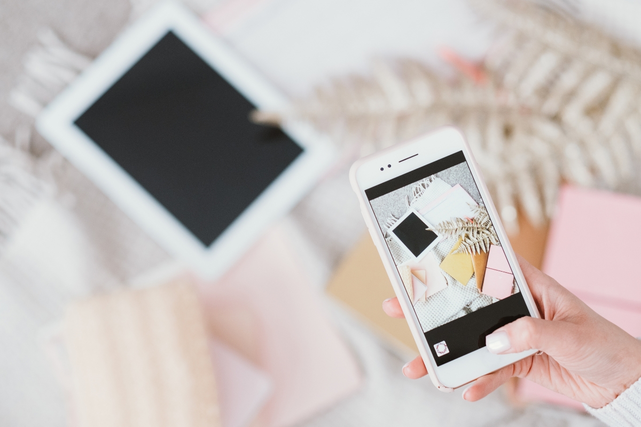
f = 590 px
> To pick up the white smartphone located at x=444, y=251, how wide is it across in centimetres?
Somewhere near 8.1 cm.
> In this image, is the tablet black screen located at x=188, y=137 narrower than 6 cm?
No.
> Where along the depth axis is the white smartphone located at x=444, y=251, counting from the camera in centimetres?
It's roughly 38.8 cm from the lens.
